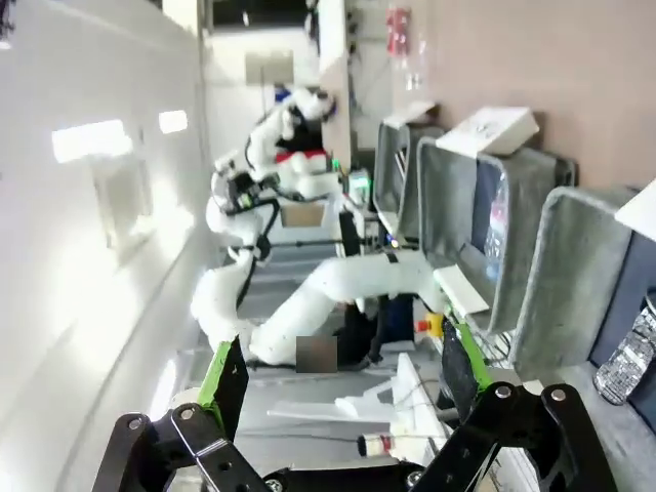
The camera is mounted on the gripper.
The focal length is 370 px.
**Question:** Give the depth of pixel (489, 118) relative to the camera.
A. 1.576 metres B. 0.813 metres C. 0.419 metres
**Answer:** C.

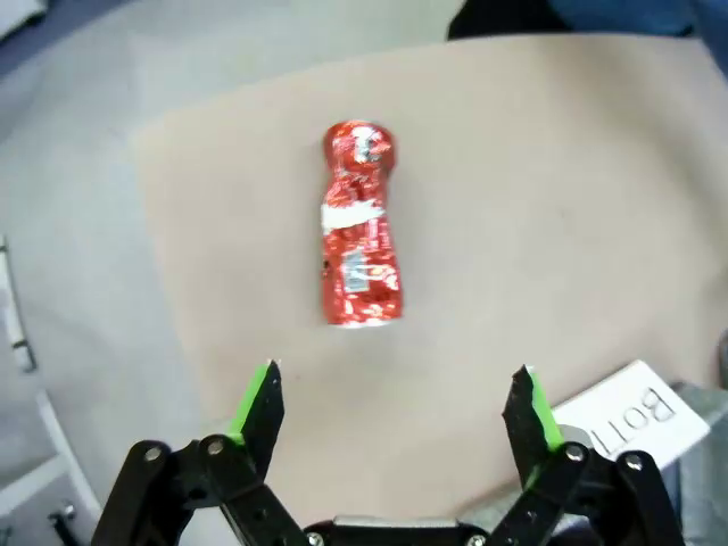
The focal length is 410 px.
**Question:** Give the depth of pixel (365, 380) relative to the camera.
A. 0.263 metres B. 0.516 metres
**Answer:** A.

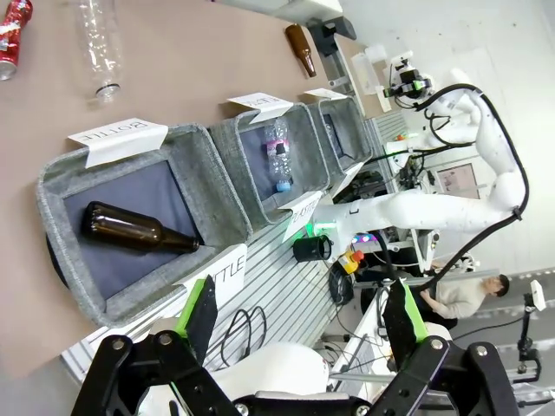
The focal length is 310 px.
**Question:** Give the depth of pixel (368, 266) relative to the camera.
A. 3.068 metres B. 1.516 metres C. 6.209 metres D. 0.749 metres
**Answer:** B.

